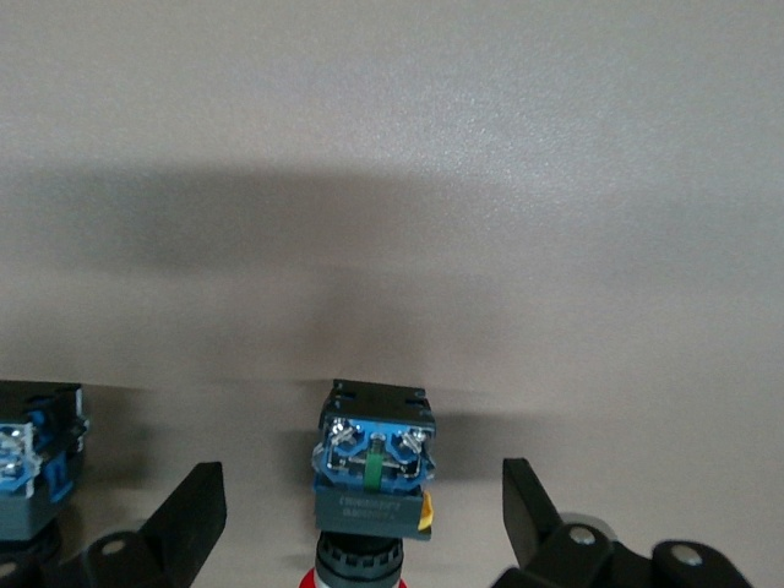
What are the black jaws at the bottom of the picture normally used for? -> They are used to grip and hold objects.
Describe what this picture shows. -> Two blue and black electrical switch parts and the black jaws of a gripper are seen along the bottom of the view, against a plain grey surface.
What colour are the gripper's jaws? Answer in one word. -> Black
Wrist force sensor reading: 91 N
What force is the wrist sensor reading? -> 91 N
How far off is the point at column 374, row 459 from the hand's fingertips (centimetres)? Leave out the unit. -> 2.5
